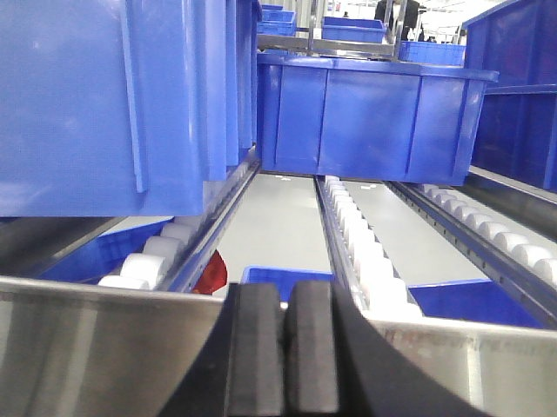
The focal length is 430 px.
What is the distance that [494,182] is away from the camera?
0.620 meters

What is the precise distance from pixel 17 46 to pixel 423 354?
264 mm

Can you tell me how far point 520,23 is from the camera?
714 millimetres

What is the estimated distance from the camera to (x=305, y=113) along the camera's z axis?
65.1cm

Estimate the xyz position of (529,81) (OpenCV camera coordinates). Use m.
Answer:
(0.393, -0.182, 0.683)

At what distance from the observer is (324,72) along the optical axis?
62.6 cm

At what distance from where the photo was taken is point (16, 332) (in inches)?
8.07

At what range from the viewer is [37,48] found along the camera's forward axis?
0.783ft

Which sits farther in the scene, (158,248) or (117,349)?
(158,248)

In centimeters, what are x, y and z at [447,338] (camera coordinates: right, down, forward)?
(7.8, 6.5, 20.0)

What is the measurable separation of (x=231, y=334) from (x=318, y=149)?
1.941ft

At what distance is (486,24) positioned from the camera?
81.4cm

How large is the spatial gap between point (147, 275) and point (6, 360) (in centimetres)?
9.4

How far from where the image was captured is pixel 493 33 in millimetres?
786

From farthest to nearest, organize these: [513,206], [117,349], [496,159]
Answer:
1. [496,159]
2. [513,206]
3. [117,349]

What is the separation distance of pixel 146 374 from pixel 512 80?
2.452 ft

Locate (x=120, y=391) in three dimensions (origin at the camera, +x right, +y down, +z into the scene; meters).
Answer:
(-0.072, 0.089, 0.198)

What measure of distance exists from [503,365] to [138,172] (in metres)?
0.216

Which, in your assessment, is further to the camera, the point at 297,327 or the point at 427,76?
the point at 427,76

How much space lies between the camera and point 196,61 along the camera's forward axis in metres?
0.263

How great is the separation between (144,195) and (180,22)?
0.105 meters

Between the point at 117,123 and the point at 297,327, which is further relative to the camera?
the point at 117,123

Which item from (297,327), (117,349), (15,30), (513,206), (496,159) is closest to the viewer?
(297,327)
